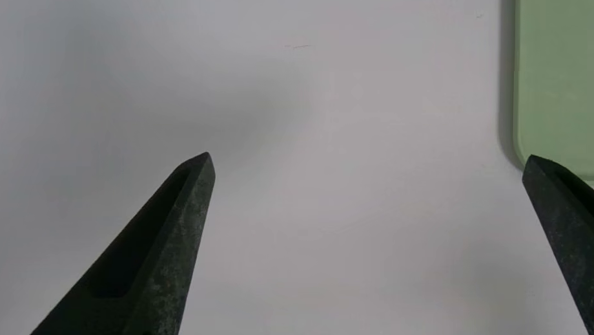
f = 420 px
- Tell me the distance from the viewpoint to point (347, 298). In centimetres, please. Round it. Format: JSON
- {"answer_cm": 29}
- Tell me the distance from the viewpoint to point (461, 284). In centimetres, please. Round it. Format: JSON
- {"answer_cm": 28}
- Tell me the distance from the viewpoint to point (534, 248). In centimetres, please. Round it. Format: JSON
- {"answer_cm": 28}
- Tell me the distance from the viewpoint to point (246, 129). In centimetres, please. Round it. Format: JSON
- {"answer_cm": 30}
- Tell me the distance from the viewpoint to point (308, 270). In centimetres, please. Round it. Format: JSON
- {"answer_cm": 29}
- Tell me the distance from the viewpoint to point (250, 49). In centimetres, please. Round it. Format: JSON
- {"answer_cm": 30}
